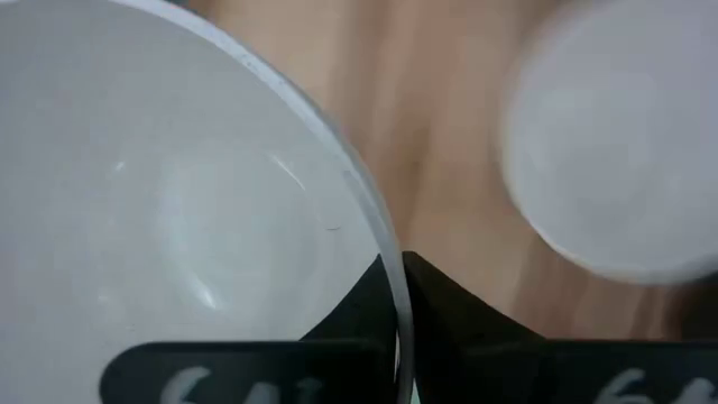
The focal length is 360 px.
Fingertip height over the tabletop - 16.4 centimetres.
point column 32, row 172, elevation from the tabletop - 16.0 centimetres.
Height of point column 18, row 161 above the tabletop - 16.3 centimetres.
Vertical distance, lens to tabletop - 27.1 centimetres.
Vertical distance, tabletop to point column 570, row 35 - 0.0 centimetres.
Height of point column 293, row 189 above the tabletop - 15.0 centimetres.
